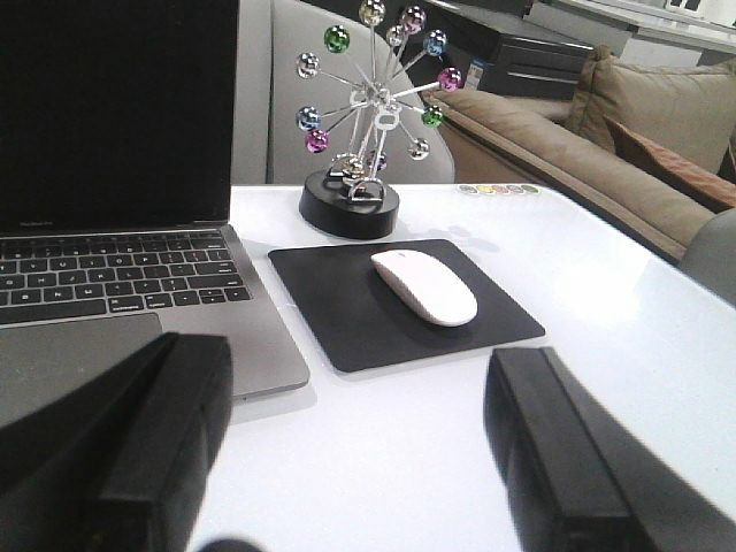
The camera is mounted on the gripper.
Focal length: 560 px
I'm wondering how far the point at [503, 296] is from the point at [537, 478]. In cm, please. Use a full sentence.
Between the point at [537, 478] and the point at [503, 296], the distance is 47.3 cm.

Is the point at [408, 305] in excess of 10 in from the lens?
yes

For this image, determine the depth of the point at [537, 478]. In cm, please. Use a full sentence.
The point at [537, 478] is at a depth of 7.9 cm.

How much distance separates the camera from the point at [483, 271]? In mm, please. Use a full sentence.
The distance between the lens and the point at [483, 271] is 572 mm.

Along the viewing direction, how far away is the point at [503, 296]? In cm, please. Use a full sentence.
The point at [503, 296] sits 54.0 cm from the camera.

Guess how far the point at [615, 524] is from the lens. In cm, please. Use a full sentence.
In camera coordinates, the point at [615, 524] has a depth of 6.9 cm.

